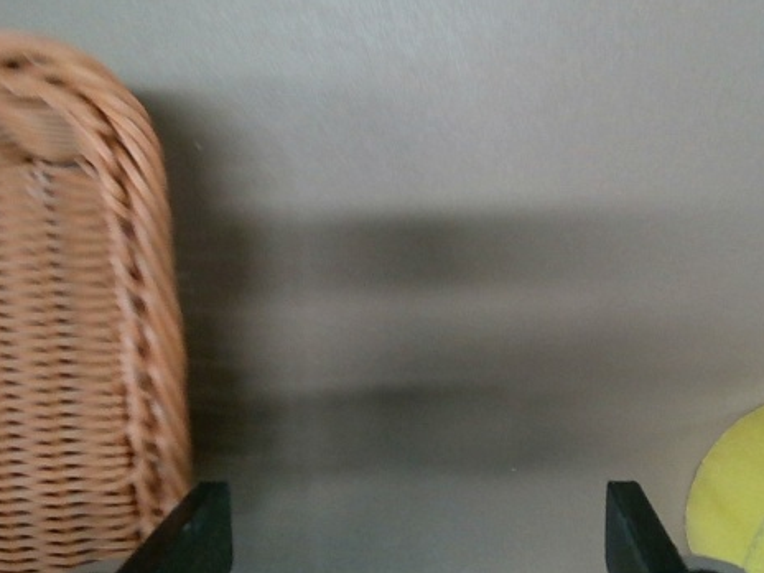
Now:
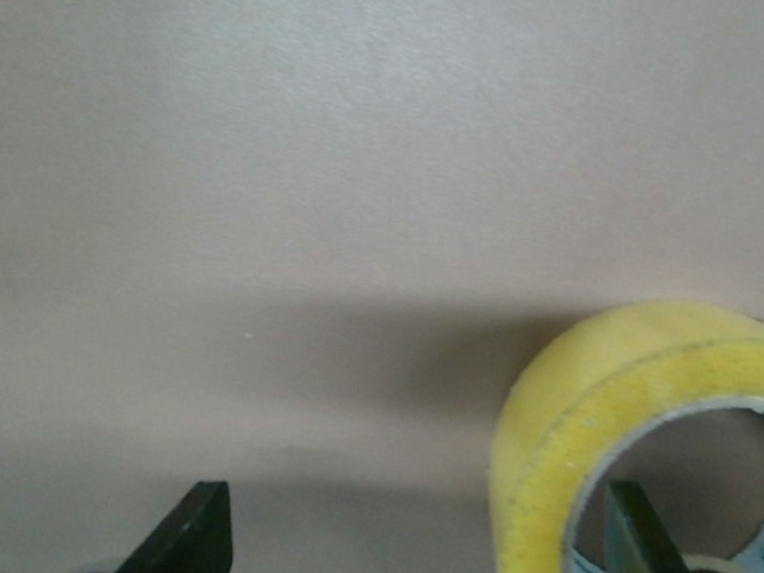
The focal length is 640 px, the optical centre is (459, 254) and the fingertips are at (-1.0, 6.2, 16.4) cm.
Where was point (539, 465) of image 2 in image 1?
[758, 545]
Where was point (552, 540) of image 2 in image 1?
out of view
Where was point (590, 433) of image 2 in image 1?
out of view
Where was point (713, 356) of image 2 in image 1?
out of view
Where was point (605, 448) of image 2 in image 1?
out of view
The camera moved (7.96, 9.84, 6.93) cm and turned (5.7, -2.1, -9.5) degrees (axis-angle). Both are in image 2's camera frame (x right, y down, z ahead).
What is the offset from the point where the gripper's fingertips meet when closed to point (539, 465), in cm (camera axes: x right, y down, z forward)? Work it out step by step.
Match in image 1: (758, 545)
Lens distortion: small
Corrected for the turn = (758, 545) rotated by (-5.7, 2.1, 9.5) degrees = (743, 684)
Shift in y = 684 - 465 = 219 px
Pixels from centre = 684 - 254 = 430 px
Depth = (focal length * move down - pixels from centre * move ahead) / shift = (640 * 9.84 - 430 * 6.93) / 219 = (6297.6 - 2979.9) / 219 = 3317.7 / 219 = 15.1 cm
Right of the camera = (x - centre x) * depth / focal length = (539 - 459) * 15.1 / 640 = 1.9 cm
Down from the camera = (y - centre y) * depth / focal length = (465 - 254) * 15.1 / 640 = 5.0 cm
From the fingertips = (right, down, depth) - fingertips = (1.9, 5.0, 15.1) - (-1.0, 6.2, 16.4) = (2.9, -1.2, -1.3) cm
Would closing now pinch that exact spot? maybe
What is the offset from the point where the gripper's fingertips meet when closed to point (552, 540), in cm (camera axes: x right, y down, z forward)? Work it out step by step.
Match in image 1: out of view, so can't triangulate
Depth by eye ≈ 15.1 cm
Right of the camera = (x - centre x) * depth / focal length = (552 - 459) * 15.1 / 640 = 2.2 cm
Down from the camera = (y - centre y) * depth / focal length = (540 - 254) * 15.1 / 640 = 6.7 cm
From the fingertips = (right, down, depth) - fingertips = (2.2, 6.7, 15.1) - (-1.0, 6.2, 16.4) = (3.2, 0.5, -1.3) cm
Would closing now pinch that exact spot? maybe
